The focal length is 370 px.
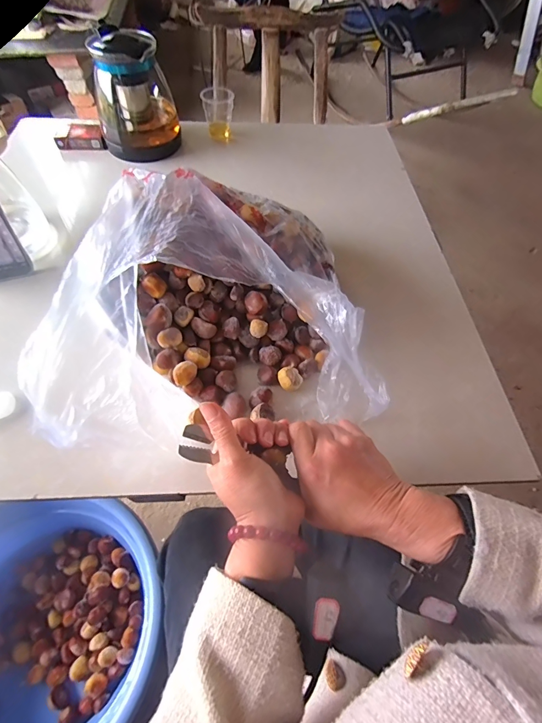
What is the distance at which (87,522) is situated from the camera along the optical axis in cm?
59.7

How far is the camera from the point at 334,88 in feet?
7.801

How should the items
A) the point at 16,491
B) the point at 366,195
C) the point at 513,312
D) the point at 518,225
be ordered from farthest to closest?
the point at 518,225 > the point at 513,312 > the point at 366,195 > the point at 16,491

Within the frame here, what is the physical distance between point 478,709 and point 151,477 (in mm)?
314

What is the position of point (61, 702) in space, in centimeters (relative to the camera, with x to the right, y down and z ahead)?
(-28.1, 45.7, 49.6)

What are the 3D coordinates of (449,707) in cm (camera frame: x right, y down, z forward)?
(8.3, 16.1, 17.3)

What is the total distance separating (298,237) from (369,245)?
197mm

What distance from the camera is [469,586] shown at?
27.6 cm

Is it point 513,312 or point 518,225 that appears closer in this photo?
point 513,312

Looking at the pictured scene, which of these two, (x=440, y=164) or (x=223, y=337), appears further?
(x=440, y=164)

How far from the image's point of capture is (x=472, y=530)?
0.282 m

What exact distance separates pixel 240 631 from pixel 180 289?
1.137ft

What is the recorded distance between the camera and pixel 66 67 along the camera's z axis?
4.724 ft

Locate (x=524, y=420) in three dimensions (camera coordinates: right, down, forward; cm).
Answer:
(73.5, 17.1, 107.3)

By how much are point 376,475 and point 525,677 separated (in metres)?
0.148

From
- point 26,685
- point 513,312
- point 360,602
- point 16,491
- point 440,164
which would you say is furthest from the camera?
point 440,164

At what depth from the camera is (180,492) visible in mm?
384

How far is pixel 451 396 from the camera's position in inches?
18.51

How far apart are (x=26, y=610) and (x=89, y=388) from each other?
1.388 feet

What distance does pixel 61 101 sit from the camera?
6.091ft

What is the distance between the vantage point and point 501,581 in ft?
0.877

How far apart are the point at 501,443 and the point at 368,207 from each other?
0.456 metres
